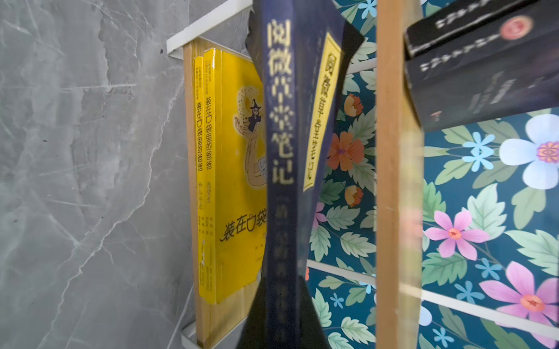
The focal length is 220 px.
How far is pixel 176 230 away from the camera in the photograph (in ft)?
0.782

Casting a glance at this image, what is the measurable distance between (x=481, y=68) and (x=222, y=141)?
6.84 inches

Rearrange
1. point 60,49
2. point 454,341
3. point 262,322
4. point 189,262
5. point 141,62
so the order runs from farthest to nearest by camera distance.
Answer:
point 454,341, point 189,262, point 141,62, point 60,49, point 262,322

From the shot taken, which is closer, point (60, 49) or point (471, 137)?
point (60, 49)

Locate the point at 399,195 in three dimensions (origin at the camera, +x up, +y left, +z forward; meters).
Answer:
(-0.009, -0.058, 0.109)

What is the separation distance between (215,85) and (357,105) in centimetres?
29.3

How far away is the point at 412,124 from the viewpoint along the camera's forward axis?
13.7cm

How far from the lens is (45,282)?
0.532ft

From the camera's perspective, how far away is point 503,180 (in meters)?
0.311

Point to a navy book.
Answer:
(281, 123)

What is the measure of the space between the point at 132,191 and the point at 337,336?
1.602ft

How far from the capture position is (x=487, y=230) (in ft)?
1.080

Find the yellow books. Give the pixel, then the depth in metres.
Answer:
(236,174), 0.214 metres

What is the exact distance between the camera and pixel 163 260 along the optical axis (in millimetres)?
229

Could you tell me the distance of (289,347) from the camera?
62 millimetres

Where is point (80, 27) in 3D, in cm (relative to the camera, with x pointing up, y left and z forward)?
(10.4, 15.0, 16.2)

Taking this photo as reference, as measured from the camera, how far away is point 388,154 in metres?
0.109

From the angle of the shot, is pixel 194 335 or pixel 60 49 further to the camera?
pixel 194 335

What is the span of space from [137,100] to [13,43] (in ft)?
0.244
